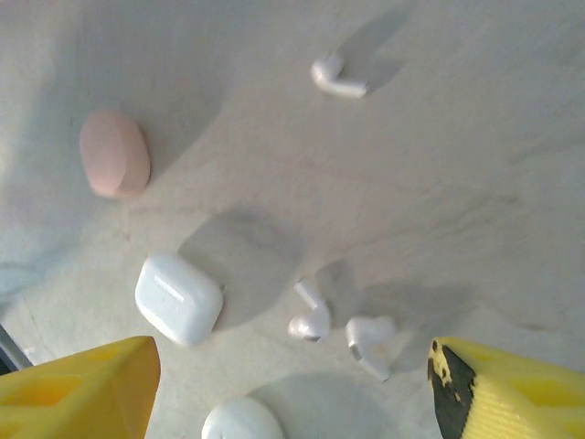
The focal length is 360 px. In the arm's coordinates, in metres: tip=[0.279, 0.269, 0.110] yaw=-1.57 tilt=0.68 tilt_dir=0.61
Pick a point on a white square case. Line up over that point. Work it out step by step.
White square case: pixel (178, 298)
Going straight down, the gripper lands at: (373, 304)
Error right in the picture: about -0.107 m
Error up in the picture: about 0.000 m
Picture right, in the arm's axes = (cos(yaw), sin(yaw)) = (cos(-1.57), sin(-1.57)) = (0.001, -1.000)
Picture up, in the arm's axes = (-sin(yaw), cos(yaw)) = (1.000, 0.001)
Move = error right * picture right + error up * picture up = -0.107 * (0.001, -1.000) + 0.000 * (1.000, 0.001) = (0.000, 0.107) m
Target = tip + move = (0.279, 0.269) + (0.000, 0.107) = (0.279, 0.376) m
Distance to move = sqrt(0.000^2 + 0.107^2) = 0.107 m
Already lined up (within 0.02 m)? 0.107 >= 0.02, so no
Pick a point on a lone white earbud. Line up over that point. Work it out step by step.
Lone white earbud: pixel (328, 77)
Going straight down, the gripper lands at: (373, 304)
Error right in the picture: about -0.017 m
Error up in the picture: about 0.117 m
Picture right, in the arm's axes = (cos(yaw), sin(yaw)) = (cos(-1.57), sin(-1.57)) = (0.001, -1.000)
Picture up, in the arm's axes = (-sin(yaw), cos(yaw)) = (1.000, 0.001)
Move = error right * picture right + error up * picture up = -0.017 * (0.001, -1.000) + 0.117 * (1.000, 0.001) = (0.117, 0.017) m
Target = tip + move = (0.279, 0.269) + (0.117, 0.017) = (0.396, 0.286) m
Distance to move = sqrt(0.117^2 + 0.017^2) = 0.118 m
Already lined up (within 0.02 m)? 0.118 >= 0.02, so no
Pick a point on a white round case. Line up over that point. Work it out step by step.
White round case: pixel (239, 420)
Going straight down, the gripper lands at: (373, 304)
Error right in the picture: about -0.071 m
Error up in the picture: about -0.064 m
Picture right, in the arm's axes = (cos(yaw), sin(yaw)) = (cos(-1.57), sin(-1.57)) = (0.001, -1.000)
Picture up, in the arm's axes = (-sin(yaw), cos(yaw)) = (1.000, 0.001)
Move = error right * picture right + error up * picture up = -0.071 * (0.001, -1.000) + (-0.064) * (1.000, 0.001) = (-0.064, 0.071) m
Target = tip + move = (0.279, 0.269) + (-0.064, 0.071) = (0.215, 0.340) m
Distance to move = sqrt((-0.064)^2 + 0.071^2) = 0.096 m
Already lined up (within 0.02 m)? 0.096 >= 0.02, so no
